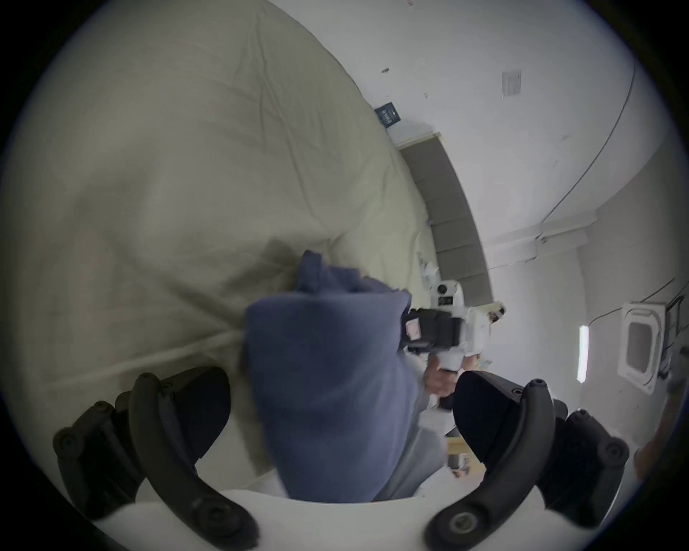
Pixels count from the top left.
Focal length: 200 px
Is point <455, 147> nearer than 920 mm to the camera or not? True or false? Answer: False
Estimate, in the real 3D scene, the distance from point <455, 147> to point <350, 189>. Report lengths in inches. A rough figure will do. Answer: 64 in
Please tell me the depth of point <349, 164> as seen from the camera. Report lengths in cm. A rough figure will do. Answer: 26 cm
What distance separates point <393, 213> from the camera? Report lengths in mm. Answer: 449 mm
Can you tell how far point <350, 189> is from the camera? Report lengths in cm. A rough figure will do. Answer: 24 cm
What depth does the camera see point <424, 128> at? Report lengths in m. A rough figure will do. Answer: 1.09 m
